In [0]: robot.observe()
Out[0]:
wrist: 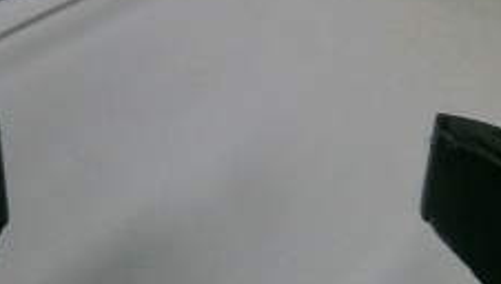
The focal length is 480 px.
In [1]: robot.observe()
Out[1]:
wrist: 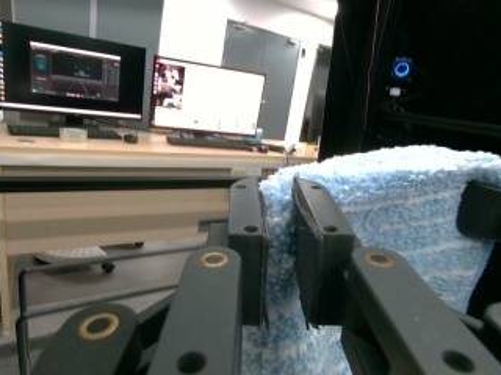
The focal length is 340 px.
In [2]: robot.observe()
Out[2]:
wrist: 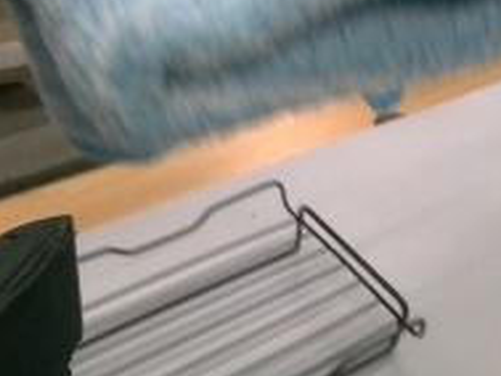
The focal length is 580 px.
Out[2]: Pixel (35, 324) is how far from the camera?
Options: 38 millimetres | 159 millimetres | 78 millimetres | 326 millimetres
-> 78 millimetres
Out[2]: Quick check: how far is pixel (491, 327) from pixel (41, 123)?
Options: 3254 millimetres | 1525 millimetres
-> 1525 millimetres
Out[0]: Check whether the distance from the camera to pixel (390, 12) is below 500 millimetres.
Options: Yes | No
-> Yes
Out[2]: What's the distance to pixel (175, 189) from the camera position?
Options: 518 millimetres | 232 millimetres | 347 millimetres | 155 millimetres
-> 518 millimetres
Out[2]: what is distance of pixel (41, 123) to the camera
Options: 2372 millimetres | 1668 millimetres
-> 1668 millimetres
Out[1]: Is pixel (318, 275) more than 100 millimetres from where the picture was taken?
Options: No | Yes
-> No
